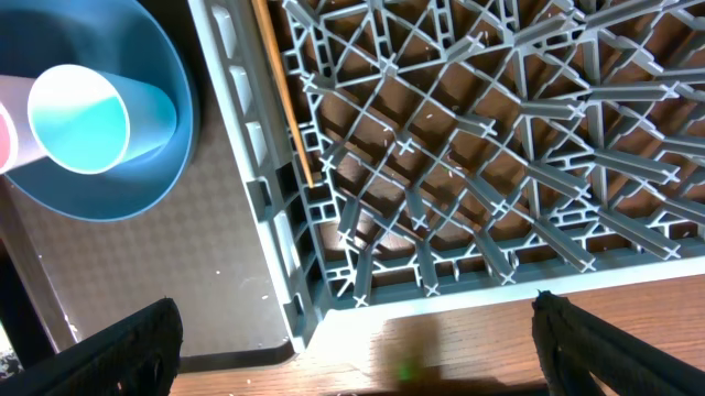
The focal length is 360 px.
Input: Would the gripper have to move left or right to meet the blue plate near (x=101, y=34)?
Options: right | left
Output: left
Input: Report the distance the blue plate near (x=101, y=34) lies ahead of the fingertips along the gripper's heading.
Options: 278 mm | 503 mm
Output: 278 mm
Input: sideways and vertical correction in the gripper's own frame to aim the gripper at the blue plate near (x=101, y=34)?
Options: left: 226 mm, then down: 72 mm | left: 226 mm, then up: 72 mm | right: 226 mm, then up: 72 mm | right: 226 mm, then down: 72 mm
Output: left: 226 mm, then up: 72 mm
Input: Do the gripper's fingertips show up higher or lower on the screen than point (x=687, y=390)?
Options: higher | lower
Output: higher
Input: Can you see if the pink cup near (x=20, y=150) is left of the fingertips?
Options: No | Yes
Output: Yes
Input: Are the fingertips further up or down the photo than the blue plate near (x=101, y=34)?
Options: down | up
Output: down
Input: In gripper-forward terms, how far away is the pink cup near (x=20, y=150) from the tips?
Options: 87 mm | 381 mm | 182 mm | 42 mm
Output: 182 mm
